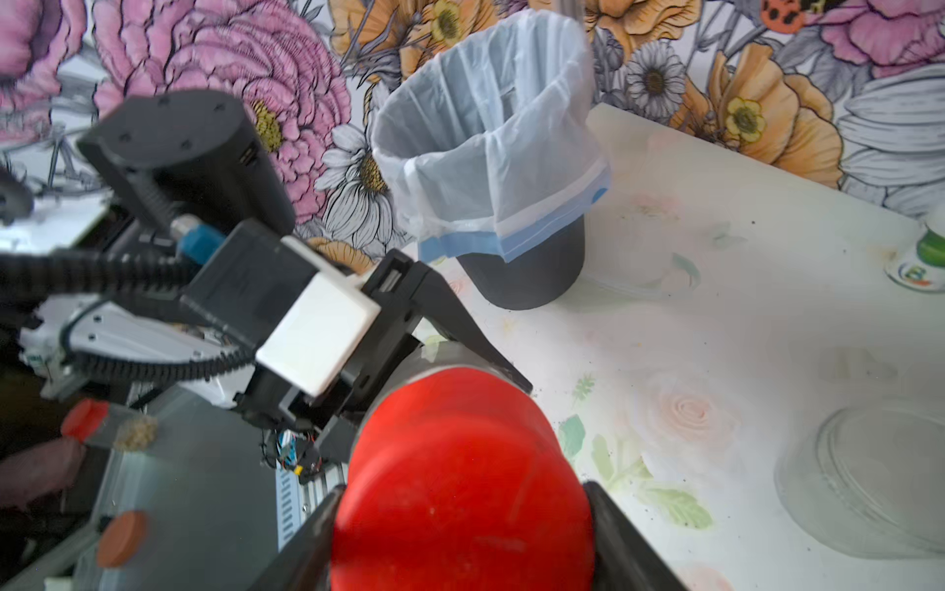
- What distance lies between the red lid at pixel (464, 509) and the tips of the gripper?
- 0.029 m.
